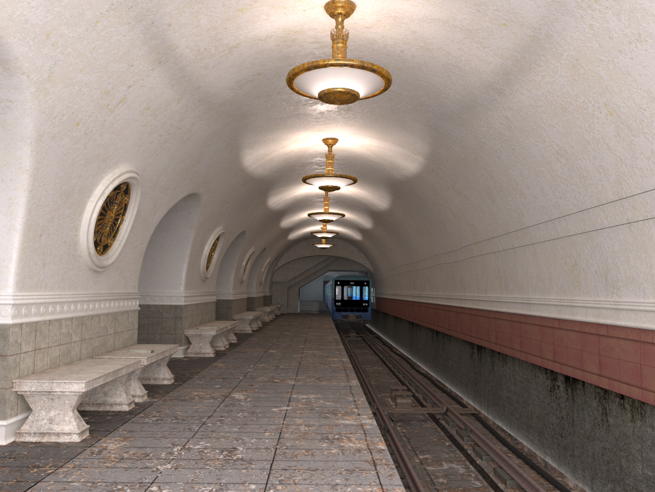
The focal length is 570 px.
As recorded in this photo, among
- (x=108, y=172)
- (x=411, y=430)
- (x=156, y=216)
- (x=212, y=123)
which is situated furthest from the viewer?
(x=411, y=430)

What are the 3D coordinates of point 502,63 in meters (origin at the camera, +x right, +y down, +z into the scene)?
(1.73, -1.80, 5.61)

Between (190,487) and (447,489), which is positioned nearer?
(190,487)

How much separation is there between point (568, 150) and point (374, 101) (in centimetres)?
305

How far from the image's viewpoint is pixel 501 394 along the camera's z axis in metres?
9.69

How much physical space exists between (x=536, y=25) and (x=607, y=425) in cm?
422

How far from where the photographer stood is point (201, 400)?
653cm

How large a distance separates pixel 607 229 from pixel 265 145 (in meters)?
5.80

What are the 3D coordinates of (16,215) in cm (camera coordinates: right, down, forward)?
(-258, -25, 472)

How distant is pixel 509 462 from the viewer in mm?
7046

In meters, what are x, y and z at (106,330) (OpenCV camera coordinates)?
(-2.66, 1.02, 6.82)

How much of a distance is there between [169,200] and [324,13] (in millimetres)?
3869

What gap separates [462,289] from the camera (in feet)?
39.1

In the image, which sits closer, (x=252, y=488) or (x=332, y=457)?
(x=252, y=488)

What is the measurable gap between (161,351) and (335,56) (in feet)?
13.5

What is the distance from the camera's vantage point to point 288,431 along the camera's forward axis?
17.0ft

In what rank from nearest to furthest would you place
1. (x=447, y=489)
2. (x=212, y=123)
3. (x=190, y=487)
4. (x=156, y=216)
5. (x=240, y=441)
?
(x=190, y=487) → (x=240, y=441) → (x=447, y=489) → (x=212, y=123) → (x=156, y=216)

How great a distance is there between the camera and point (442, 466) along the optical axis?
313 inches

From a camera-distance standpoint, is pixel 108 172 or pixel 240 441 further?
pixel 108 172

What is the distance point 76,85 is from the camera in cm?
458

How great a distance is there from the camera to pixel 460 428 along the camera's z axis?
9655mm

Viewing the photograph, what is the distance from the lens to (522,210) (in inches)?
304

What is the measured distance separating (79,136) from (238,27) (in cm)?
181
